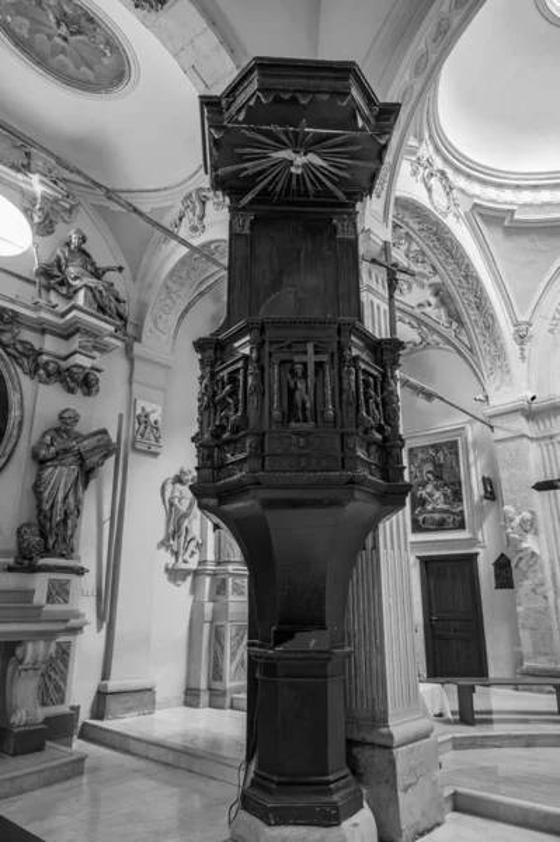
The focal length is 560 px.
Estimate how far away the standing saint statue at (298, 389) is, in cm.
268.0
